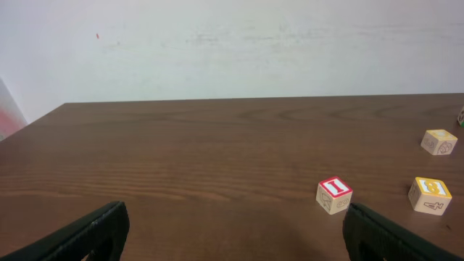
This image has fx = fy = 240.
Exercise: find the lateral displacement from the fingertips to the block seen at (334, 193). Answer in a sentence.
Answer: The horizontal offset in the image from the tool tip to the block seen at (334, 193) is 121 mm right.
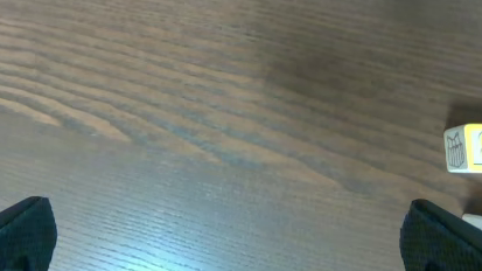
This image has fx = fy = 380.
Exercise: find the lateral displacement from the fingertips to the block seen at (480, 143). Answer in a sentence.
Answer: The horizontal offset in the image from the tool tip to the block seen at (480, 143) is 163 mm right.
